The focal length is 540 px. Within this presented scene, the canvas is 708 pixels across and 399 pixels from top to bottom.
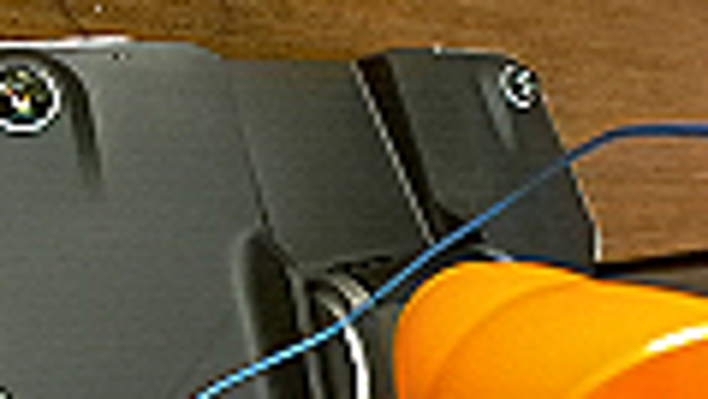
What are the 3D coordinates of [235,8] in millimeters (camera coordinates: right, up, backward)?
(-166, 265, -749)

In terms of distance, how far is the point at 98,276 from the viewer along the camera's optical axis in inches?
15.29

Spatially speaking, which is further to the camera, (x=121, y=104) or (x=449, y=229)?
(x=449, y=229)

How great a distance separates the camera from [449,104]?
24.48 inches

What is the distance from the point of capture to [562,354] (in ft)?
0.432

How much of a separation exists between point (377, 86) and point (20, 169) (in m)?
0.371

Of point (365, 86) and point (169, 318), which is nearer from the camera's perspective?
point (169, 318)

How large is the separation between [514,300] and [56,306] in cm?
33.4

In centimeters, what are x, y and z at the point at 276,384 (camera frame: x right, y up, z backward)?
(-5.8, -13.9, -40.1)

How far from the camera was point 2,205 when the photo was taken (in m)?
0.379

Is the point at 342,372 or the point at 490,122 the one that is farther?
the point at 490,122

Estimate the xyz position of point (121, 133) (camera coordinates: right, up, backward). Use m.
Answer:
(-0.191, 0.054, -0.435)

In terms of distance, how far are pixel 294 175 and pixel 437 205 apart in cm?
15.1

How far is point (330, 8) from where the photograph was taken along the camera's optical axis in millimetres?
826

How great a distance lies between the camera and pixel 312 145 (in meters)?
0.558

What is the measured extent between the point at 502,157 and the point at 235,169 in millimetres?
322

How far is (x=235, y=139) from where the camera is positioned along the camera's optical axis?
0.475 meters

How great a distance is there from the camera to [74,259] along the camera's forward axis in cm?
38.7

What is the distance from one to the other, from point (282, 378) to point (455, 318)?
0.265 m

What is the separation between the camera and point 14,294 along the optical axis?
36.1 cm

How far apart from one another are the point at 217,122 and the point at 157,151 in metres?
0.060
